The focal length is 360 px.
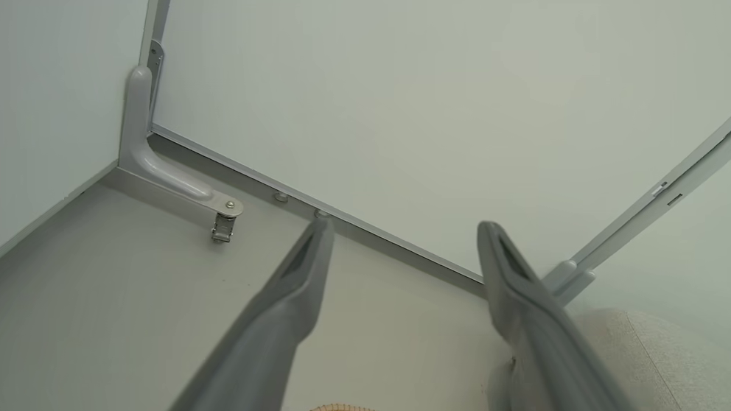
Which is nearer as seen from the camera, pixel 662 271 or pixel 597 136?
pixel 597 136

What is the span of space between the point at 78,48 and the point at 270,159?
0.373m

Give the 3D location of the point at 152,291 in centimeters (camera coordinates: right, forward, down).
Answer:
(-34.4, 59.2, 14.0)

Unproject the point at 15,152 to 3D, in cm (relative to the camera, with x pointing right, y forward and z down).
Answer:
(-39.3, 41.8, -5.9)

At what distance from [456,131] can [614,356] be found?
0.477 meters

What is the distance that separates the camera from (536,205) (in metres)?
0.763

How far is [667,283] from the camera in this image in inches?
32.65

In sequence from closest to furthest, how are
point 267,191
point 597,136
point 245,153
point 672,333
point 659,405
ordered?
point 659,405 → point 672,333 → point 597,136 → point 245,153 → point 267,191

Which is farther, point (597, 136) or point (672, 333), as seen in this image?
point (597, 136)

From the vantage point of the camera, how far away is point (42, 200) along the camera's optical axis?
19.64 inches

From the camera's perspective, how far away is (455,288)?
942 millimetres

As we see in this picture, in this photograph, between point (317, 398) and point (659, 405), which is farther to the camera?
point (317, 398)

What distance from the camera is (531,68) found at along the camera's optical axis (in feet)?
2.044

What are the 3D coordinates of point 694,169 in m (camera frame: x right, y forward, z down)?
(0.686, 0.679, -0.081)

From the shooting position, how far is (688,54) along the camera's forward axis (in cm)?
56.5

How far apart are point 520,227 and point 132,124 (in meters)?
0.781

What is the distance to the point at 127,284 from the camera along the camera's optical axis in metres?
0.584

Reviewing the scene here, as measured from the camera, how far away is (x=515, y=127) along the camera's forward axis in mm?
681

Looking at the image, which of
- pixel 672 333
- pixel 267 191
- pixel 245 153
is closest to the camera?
pixel 672 333

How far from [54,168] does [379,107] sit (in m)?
0.503

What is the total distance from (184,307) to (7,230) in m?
0.247

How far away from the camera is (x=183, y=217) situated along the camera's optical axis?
2.406ft

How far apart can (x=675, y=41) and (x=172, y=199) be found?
0.944 meters
